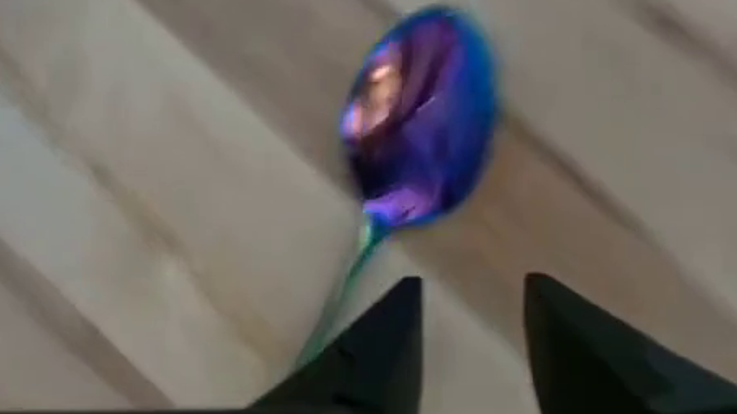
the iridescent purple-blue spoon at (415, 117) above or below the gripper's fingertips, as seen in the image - above
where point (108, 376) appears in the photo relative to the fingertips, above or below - below
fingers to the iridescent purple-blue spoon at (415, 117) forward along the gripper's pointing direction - 1.5 cm
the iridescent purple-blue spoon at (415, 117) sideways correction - 1.3 cm left
